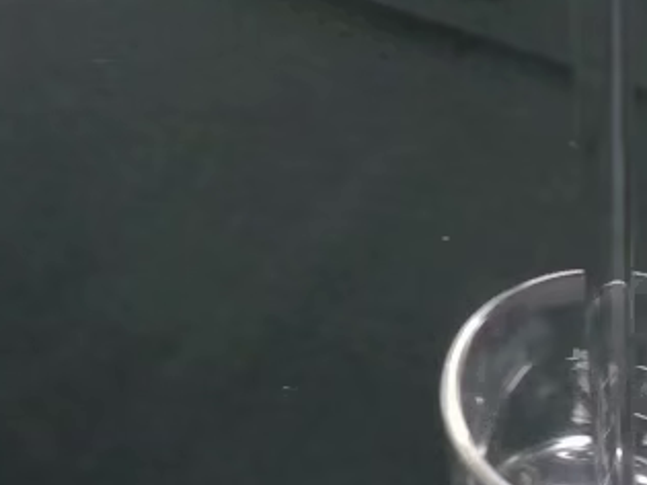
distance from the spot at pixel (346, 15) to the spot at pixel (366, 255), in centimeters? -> 13.9 cm
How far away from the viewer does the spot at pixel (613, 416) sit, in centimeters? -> 29.2 cm
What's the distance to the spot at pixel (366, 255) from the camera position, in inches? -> 16.3 in
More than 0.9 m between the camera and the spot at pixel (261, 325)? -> no
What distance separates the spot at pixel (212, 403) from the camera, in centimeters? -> 37.6 cm
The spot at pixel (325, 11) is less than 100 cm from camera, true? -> yes
